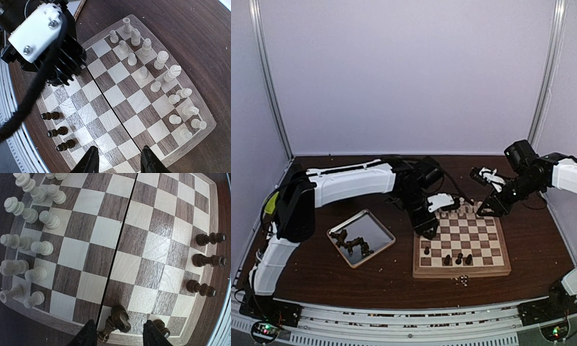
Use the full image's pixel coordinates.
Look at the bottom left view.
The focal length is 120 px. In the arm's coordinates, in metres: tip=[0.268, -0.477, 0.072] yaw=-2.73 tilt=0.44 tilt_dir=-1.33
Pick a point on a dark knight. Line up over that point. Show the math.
Dark knight: pixel (121, 317)
Where the gripper would land: (120, 325)
Error right in the picture: about 0.001 m
Error up in the picture: about 0.006 m
Picture right, in the arm's axes = (cos(yaw), sin(yaw)) = (cos(-2.73), sin(-2.73)) = (-0.916, -0.400)
Picture up, in the arm's axes = (-sin(yaw), cos(yaw)) = (0.400, -0.916)
Move = error right * picture right + error up * picture up = 0.001 * (-0.916, -0.400) + 0.006 * (0.400, -0.916) = (0.001, -0.006) m
New position = tip + move = (0.268, -0.477) + (0.001, -0.006) = (0.269, -0.483) m
Distance to move = sqrt(0.001^2 + (-0.006)^2) = 0.006 m
Lined up already (within 0.02 m)? 0.006 < 0.02, so yes
